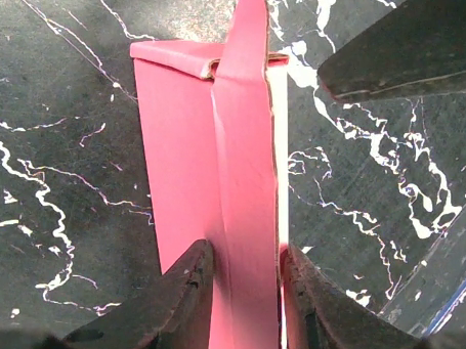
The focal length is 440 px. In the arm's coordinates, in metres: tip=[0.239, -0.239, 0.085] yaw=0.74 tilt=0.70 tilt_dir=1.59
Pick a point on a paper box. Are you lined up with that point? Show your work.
Paper box: at (212, 85)
Going straight down, the gripper lands at: (175, 185)
Error right in the picture: about -0.016 m (measured in the arm's xy plane; from this camera angle, the point appears right of the landing spot)
Error up in the picture: about 0.055 m
Picture right, in the arm's axes = (cos(yaw), sin(yaw)) = (cos(0.74), sin(0.74)) = (0.738, 0.674)
Picture up, in the arm's axes = (-sin(yaw), cos(yaw)) = (-0.674, 0.738)
Move = error right * picture right + error up * picture up = -0.016 * (0.738, 0.674) + 0.055 * (-0.674, 0.738) = (-0.049, 0.030) m
Goal = tip + move = (0.239, -0.239) + (-0.049, 0.030) = (0.190, -0.209) m
Length of the move = sqrt((-0.049)^2 + 0.030^2) = 0.057 m
Lined up (within 0.02 m)? 0.057 >= 0.02, so no
